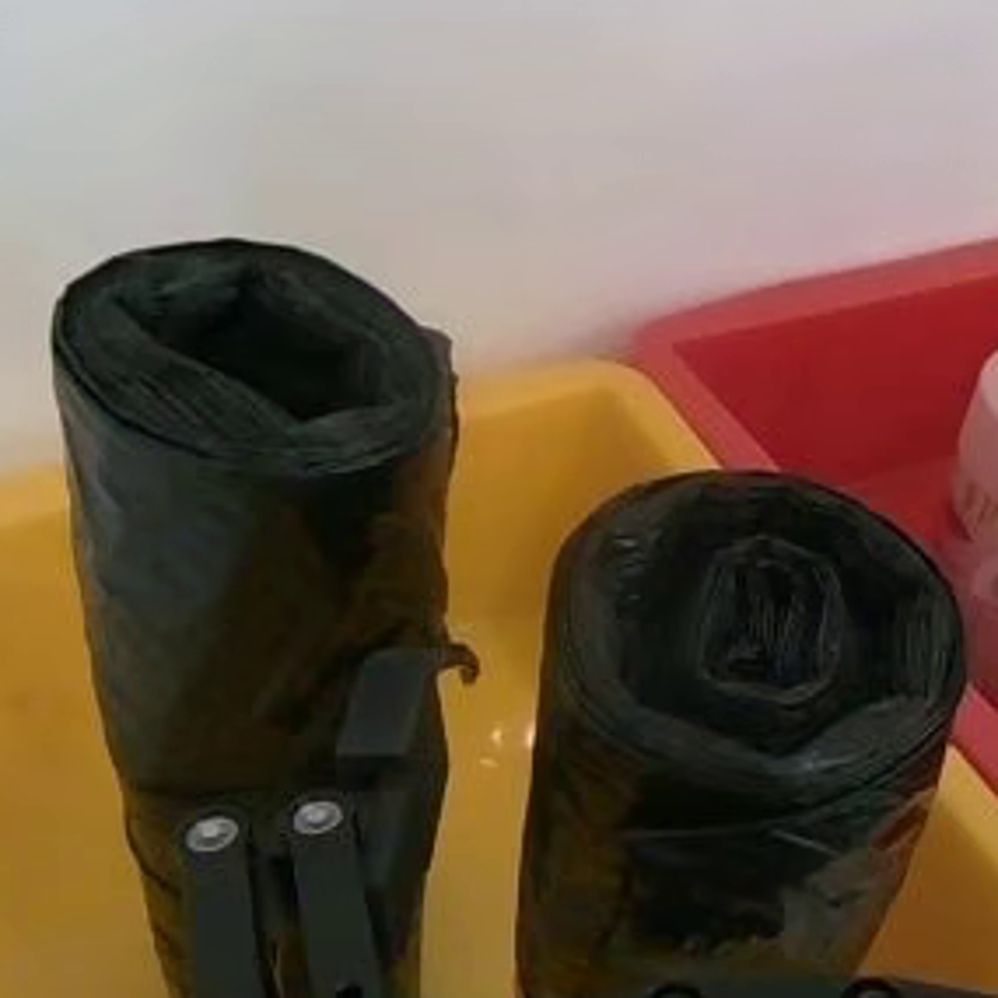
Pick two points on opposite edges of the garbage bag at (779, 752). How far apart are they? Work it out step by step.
Physical size ≈ 4.0 cm
Opposite edges: (538, 729), (935, 767)
Size in the image = √((935 - 538)² + (767 - 729)²) = 399 px
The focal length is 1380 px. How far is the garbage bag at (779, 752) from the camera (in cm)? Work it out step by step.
Depth = focal length · physical size / size in the image = 1380 · 4.0 / 399 = 13.8 cm
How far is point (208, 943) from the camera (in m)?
0.134
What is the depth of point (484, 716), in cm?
34.6
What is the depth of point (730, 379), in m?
0.372
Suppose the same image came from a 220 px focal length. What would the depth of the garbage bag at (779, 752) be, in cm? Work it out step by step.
Depth = focal length · physical size / size in the image = 220 · 4.0 / 399 = 2.2 cm
